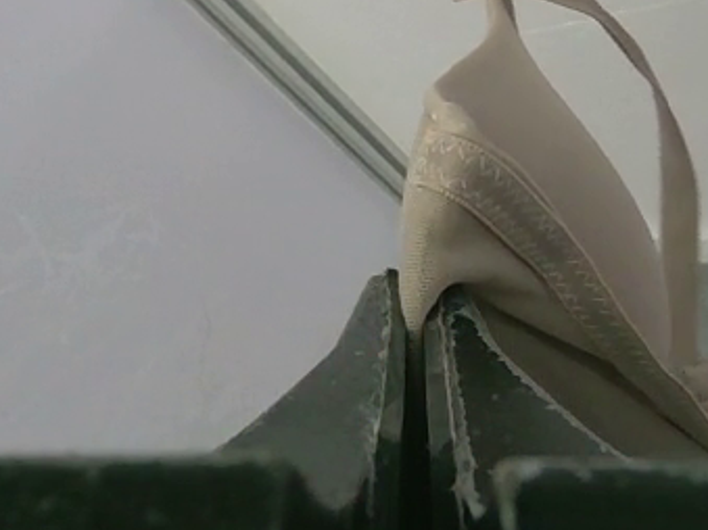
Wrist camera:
i need the depth for the surface at (86, 23) 70.1 cm.
How far does the surface at (658, 506) lie from the point of view of this shot? 3.3 cm.
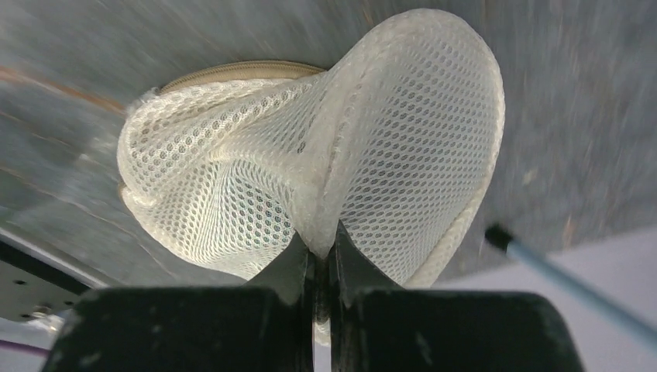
i need the depth for the surface at (210, 208) 16.8 cm.
How far does the surface at (431, 67) lie from the point of view of this shot? 13.2 cm.
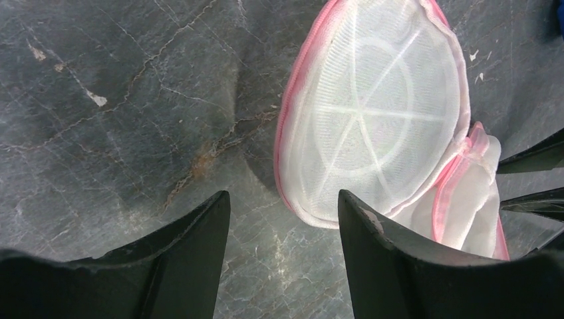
i need the depth for the surface at (441, 82) 20.2 cm.
How far does the surface at (66, 84) lie from the point of view of this shot? 11.8 cm.
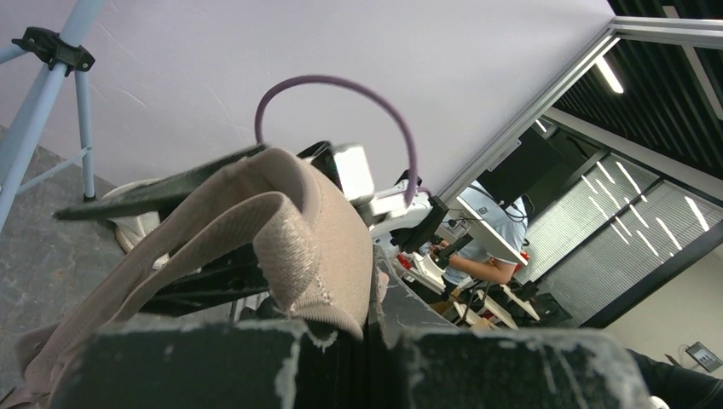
i need the depth for the surface at (700, 312) 329.5 cm.
How far does the surface at (520, 104) lie from the point of view of this shot? 84.7 cm.
